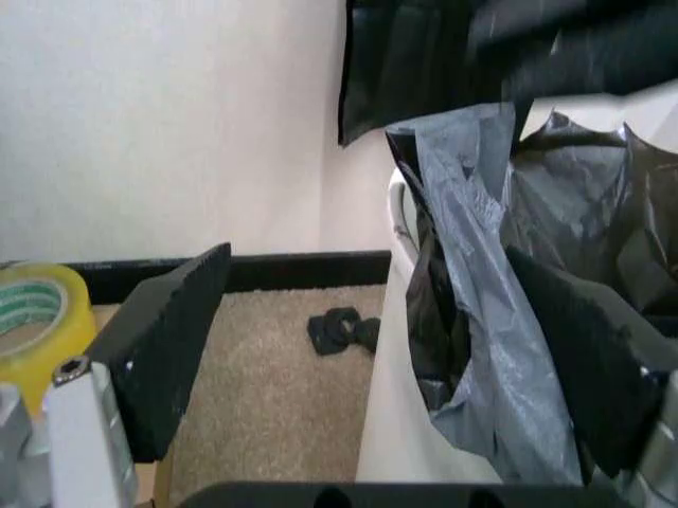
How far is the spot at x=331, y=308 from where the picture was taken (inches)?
About 21.8 inches from the camera.
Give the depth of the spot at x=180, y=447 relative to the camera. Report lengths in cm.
Approximately 37.4 centimeters.
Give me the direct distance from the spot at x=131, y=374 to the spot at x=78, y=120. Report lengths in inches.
approx 16.5 inches
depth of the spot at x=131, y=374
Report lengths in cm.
Depth: 7.2 centimeters.
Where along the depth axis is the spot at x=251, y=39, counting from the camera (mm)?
I'd estimate 393 millimeters.
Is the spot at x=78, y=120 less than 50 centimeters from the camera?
Yes.
